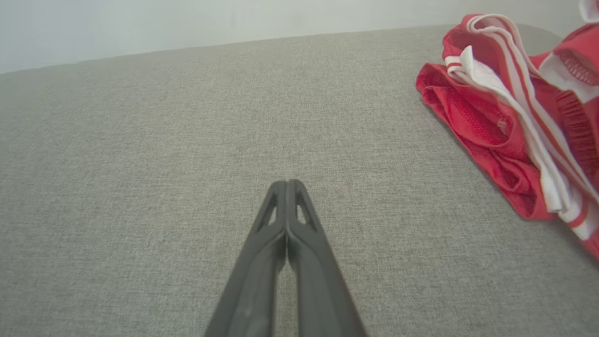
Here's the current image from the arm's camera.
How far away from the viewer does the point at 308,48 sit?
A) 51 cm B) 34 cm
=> B) 34 cm
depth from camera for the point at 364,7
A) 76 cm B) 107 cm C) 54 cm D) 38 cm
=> C) 54 cm
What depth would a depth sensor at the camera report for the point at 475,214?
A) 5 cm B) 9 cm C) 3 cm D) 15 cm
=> D) 15 cm
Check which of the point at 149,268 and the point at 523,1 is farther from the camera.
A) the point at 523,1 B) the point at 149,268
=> A) the point at 523,1
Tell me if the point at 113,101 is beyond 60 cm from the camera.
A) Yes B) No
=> B) No
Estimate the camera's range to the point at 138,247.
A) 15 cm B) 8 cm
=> A) 15 cm
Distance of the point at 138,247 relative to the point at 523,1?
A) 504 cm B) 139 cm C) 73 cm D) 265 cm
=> C) 73 cm
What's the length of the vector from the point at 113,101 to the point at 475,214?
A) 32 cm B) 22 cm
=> A) 32 cm
